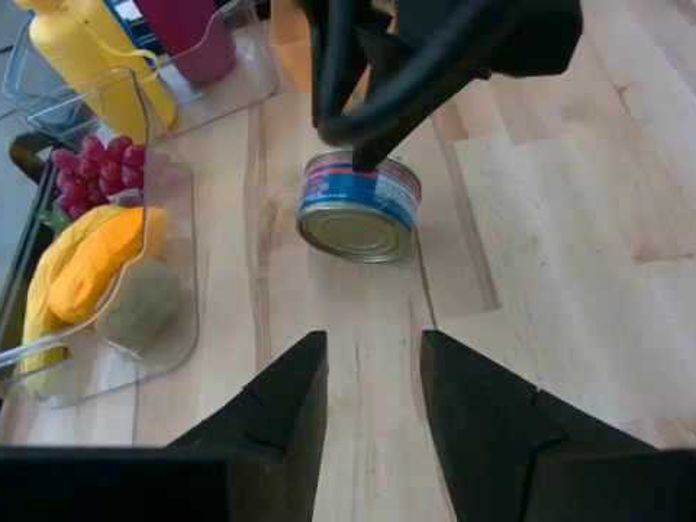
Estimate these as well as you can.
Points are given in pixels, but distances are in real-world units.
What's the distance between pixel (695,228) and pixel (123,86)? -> 473 mm
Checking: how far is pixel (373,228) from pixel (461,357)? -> 217 mm
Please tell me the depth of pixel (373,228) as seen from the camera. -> 303 mm
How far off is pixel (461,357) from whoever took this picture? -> 90 mm
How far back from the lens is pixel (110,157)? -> 422 mm
